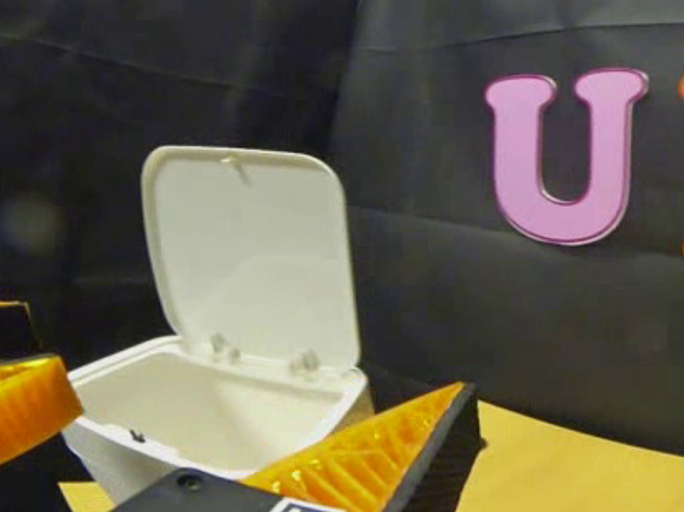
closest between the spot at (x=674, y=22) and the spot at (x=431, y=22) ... spot at (x=674, y=22)
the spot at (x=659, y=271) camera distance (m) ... 0.632
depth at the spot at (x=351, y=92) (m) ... 1.069
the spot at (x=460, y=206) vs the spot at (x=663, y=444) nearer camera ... spot at (x=663, y=444)
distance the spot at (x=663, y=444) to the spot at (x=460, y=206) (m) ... 0.531
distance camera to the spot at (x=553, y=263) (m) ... 0.764
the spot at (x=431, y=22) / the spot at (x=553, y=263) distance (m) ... 0.553
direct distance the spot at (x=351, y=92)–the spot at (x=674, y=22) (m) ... 0.644
